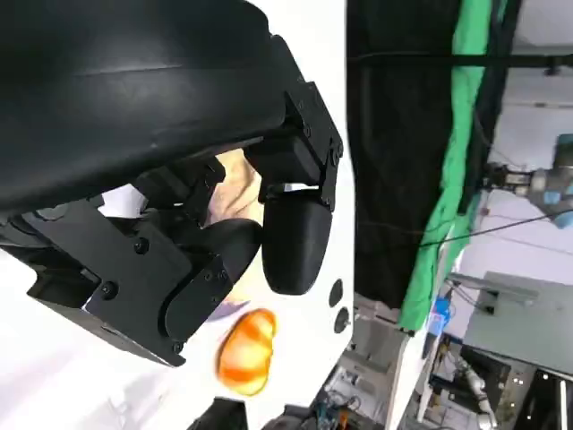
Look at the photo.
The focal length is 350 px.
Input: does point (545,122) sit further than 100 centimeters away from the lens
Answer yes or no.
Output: Yes
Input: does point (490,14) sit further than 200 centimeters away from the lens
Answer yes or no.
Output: No
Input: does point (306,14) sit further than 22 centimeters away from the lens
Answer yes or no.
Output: Yes
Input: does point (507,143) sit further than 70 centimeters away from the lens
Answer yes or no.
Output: Yes
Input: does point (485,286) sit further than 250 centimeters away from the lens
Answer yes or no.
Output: No
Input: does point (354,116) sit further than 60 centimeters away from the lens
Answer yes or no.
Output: Yes
